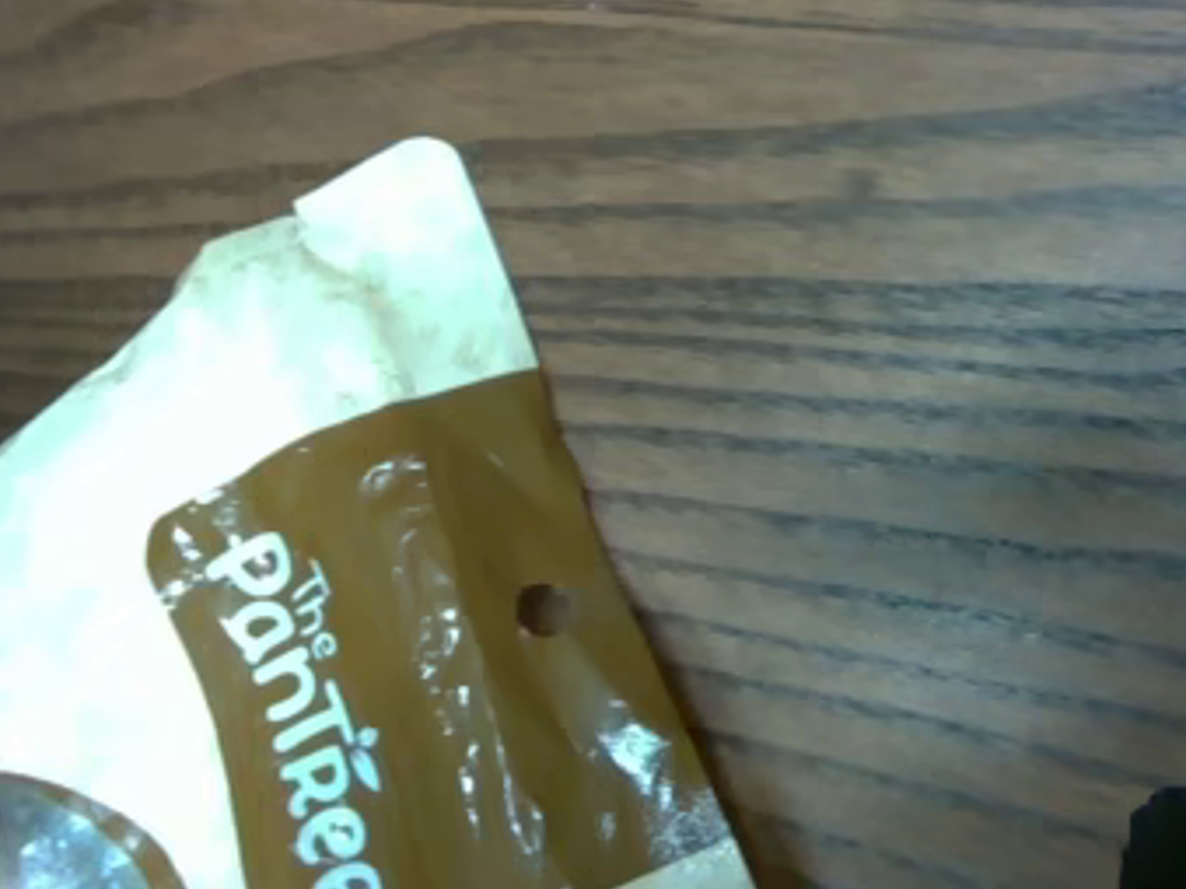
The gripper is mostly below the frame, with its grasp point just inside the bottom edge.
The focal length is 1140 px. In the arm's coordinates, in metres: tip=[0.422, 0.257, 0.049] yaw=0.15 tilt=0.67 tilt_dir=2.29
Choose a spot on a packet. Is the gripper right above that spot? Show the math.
Packet: pixel (239, 624)
Spot straight below the gripper: (757, 750)
Gap right in the picture ≈ -0.067 m
Gap up in the picture ≈ 0.015 m
Picture right, in the arm's axes = (cos(yaw), sin(yaw)) = (cos(0.15), sin(0.15)) = (0.989, 0.149)
Picture up, in the arm's axes = (-sin(yaw), cos(yaw)) = (-0.149, 0.989)
Move = gap right × picture right + gap up × picture up = -0.067 × (0.989, 0.149) + 0.015 × (-0.149, 0.989) = (-0.068, 0.005) m
Target = tip + move = (0.422, 0.257) + (-0.068, 0.005) = (0.354, 0.262) m
Length of the move = √((-0.068)² + 0.005²) = 0.068 m
Lined up (within 0.02 m)? 0.068 ≥ 0.02, so no
